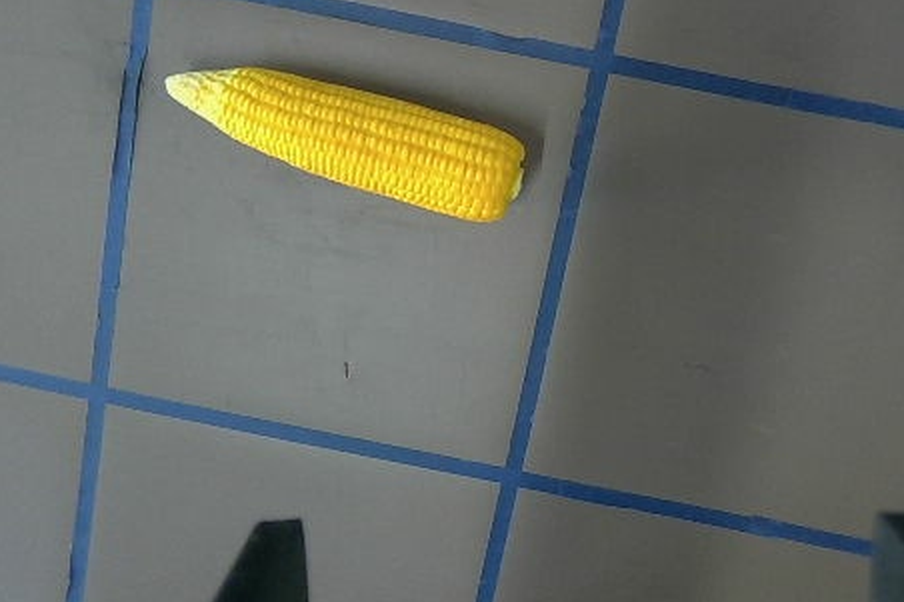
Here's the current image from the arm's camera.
the corn maximum length (inches)	7.3
the corn breadth (inches)	1.8
depth reading for the corn (inches)	17.5
